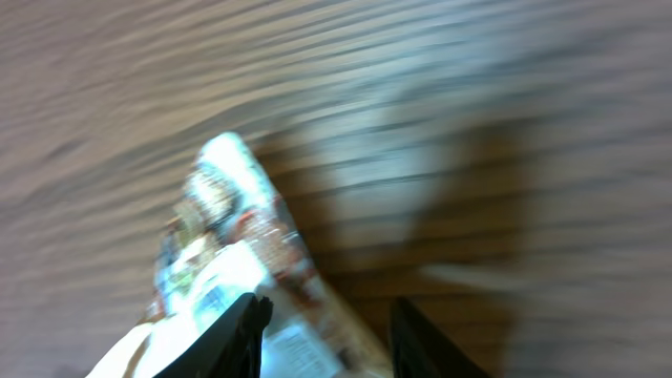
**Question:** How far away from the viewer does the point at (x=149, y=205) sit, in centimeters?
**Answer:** 14.1 cm

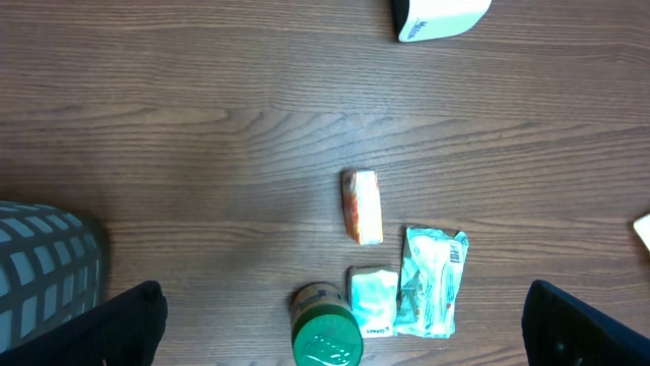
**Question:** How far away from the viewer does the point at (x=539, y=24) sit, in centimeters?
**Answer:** 39.9 cm

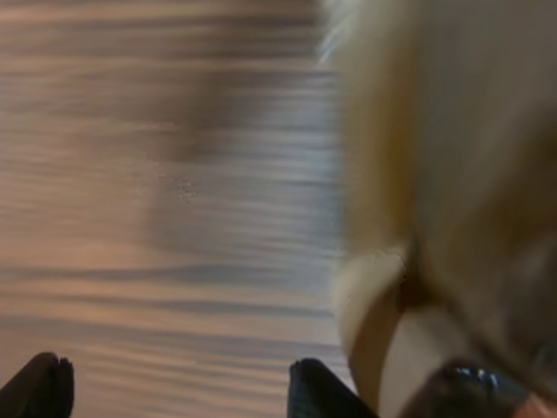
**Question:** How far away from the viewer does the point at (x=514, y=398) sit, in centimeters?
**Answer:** 10.7 cm

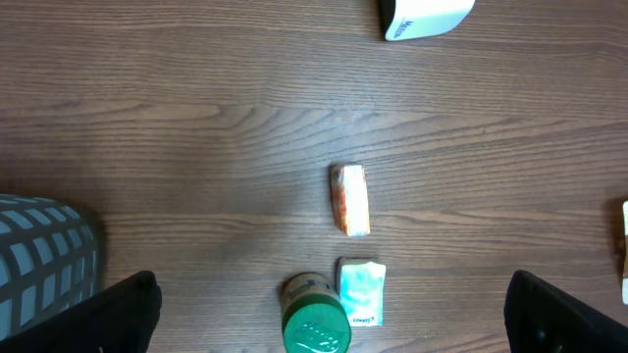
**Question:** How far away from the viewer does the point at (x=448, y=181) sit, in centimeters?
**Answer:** 39.7 cm

